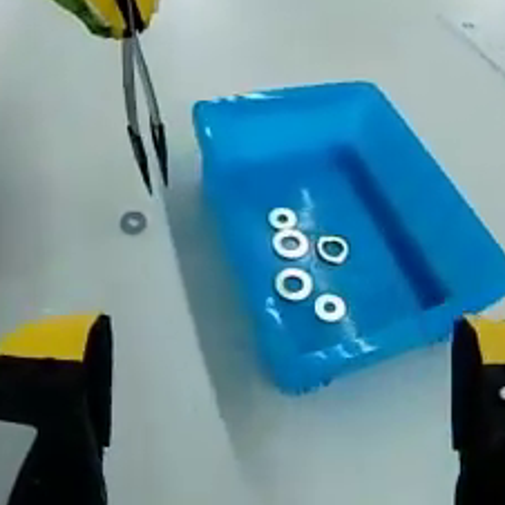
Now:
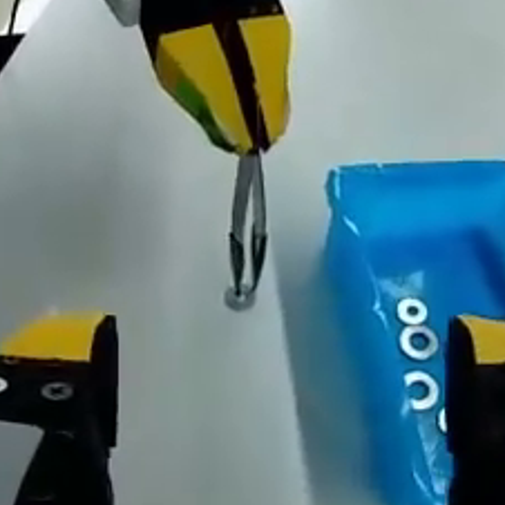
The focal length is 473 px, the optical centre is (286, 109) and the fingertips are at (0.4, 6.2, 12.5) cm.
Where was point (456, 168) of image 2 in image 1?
[312, 92]
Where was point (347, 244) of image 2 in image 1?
[218, 166]
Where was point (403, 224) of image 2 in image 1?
[270, 146]
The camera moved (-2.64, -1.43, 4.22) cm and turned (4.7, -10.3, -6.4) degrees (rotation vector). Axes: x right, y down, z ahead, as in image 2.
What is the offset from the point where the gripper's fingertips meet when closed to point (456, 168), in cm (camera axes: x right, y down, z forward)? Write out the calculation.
In image 1: (312, 92)
Lens distortion: too large to triangulate
Depth ≈ 24.6 cm
Right of the camera ≈ 9.3 cm
Down from the camera ≈ 3.2 cm
Offset = (right, down, depth) - fingertips = (9.3, 3.2, 24.6) - (0.4, 6.2, 12.5) = (8.9, -3.0, 12.1) cm
Between the fingers? no
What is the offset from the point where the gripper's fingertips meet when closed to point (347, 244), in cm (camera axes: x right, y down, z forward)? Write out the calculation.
In image 1: (218, 166)
Lens distortion: too large to triangulate
Depth ≈ 20.5 cm
Right of the camera ≈ 2.7 cm
Down from the camera ≈ 6.1 cm
Offset = (right, down, depth) - fingertips = (2.7, 6.1, 20.5) - (0.4, 6.2, 12.5) = (2.3, -0.1, 8.0) cm
Between the fingers? no
